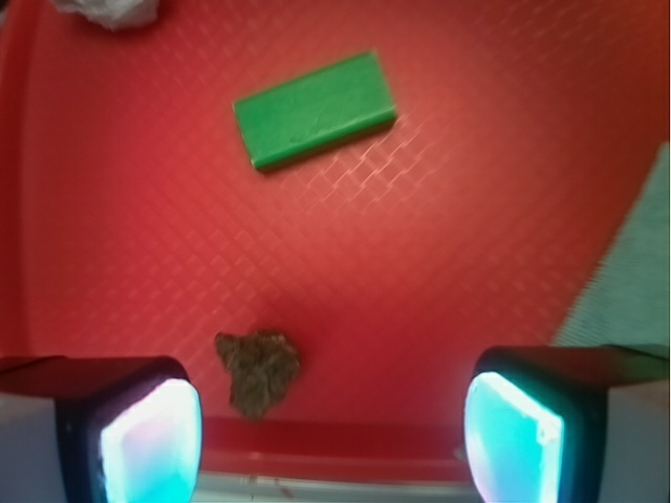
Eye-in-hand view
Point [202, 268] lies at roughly 17.4 cm from the camera.
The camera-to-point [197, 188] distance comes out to 17.1 cm.
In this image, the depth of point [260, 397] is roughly 15.1 cm.
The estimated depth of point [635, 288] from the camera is 14.7 cm.
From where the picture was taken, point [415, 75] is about 15.8 cm away.
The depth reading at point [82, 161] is 17.6 cm.
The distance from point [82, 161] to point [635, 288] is 28.1 cm.
